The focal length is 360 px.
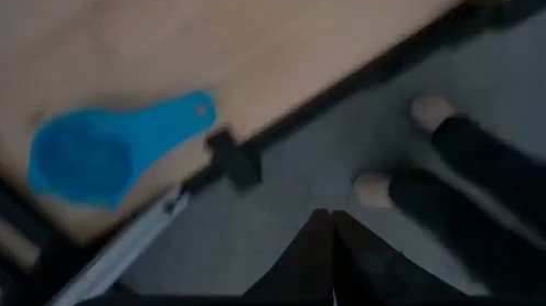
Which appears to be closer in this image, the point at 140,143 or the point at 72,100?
the point at 140,143

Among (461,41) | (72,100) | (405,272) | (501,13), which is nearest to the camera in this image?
(405,272)

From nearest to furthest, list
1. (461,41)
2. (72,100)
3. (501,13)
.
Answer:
(501,13), (461,41), (72,100)

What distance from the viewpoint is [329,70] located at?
0.31 m

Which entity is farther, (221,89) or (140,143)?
(221,89)

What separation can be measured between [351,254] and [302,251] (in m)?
0.01

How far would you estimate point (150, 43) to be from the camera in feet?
0.95

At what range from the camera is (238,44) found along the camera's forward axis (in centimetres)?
29.4

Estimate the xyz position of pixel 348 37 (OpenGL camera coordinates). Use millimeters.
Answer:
(63, 96, -297)

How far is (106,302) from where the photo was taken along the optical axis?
3.5 centimetres

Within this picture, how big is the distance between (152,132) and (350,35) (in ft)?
0.58

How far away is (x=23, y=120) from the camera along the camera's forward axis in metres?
0.30

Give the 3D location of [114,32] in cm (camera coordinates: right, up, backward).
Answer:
(-12.1, 9.2, -28.6)

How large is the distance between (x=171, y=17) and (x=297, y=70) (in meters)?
0.11

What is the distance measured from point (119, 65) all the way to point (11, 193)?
14.6 centimetres

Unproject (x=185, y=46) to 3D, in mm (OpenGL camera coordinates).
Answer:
(-68, 84, -292)

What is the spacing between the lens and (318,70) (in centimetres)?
30.5

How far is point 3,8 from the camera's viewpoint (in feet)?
0.91

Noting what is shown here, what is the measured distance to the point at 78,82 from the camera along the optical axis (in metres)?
0.30

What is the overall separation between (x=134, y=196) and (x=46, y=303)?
0.10 m

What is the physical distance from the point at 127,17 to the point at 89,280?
0.664 feet

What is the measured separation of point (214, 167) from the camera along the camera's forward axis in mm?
327
